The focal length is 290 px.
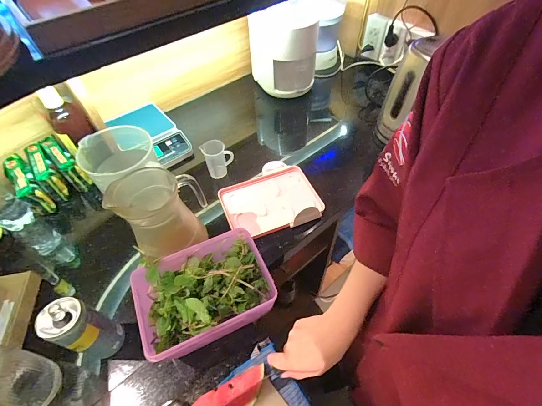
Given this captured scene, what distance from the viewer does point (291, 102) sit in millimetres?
950

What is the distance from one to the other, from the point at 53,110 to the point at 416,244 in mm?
713

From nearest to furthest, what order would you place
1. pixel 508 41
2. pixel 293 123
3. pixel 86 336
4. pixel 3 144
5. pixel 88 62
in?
pixel 508 41 < pixel 86 336 < pixel 88 62 < pixel 3 144 < pixel 293 123

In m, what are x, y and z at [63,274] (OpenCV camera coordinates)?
(-0.588, 0.202, 0.822)

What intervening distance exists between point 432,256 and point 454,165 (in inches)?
2.98

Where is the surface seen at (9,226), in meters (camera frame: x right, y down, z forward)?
(-0.575, 0.053, 0.638)

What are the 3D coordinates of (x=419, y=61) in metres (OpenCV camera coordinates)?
(0.331, -0.317, 0.648)

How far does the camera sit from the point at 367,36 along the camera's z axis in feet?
3.133

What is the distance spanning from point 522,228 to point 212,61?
0.935 meters

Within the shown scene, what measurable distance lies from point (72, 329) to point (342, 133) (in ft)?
3.810

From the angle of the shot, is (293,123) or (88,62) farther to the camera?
(293,123)

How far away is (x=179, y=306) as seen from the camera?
0.451 m

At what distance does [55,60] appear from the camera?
17.93 inches

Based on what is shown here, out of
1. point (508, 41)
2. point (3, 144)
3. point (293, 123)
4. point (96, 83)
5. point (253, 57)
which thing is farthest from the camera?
point (293, 123)

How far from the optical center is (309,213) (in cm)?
62.2

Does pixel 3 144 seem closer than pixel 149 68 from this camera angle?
Yes

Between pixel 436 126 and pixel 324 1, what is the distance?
91.0 cm

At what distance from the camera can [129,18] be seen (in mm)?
493

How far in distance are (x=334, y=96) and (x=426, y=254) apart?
961 millimetres

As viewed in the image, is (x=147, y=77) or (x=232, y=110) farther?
(x=232, y=110)

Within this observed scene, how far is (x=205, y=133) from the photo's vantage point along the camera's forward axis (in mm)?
1073

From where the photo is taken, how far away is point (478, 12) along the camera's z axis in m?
0.731

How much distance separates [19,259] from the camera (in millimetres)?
664
